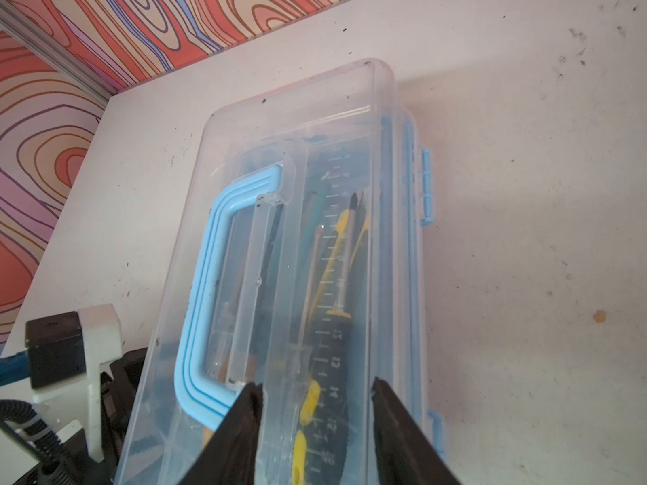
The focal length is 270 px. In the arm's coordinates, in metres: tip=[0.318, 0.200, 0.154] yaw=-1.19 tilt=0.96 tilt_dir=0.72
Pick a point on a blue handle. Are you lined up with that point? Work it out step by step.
Blue handle: at (206, 399)
Going straight down, the gripper lands at: (353, 386)
Offset right in the picture ≈ -0.073 m
Offset up in the picture ≈ -0.005 m
Picture right, in the arm's axes = (cos(yaw), sin(yaw)) = (cos(-1.19), sin(-1.19)) = (0.372, -0.928)
Picture up, in the arm's axes = (-sin(yaw), cos(yaw)) = (0.928, 0.372)
Move = offset right × picture right + offset up × picture up = -0.073 × (0.372, -0.928) + (-0.005) × (0.928, 0.372) = (-0.032, 0.066) m
New position = tip + move = (0.318, 0.200) + (-0.032, 0.066) = (0.286, 0.266) m
Distance to move = √((-0.032)² + 0.066²) = 0.073 m
Lined up (within 0.02 m)? 0.073 ≥ 0.02, so no
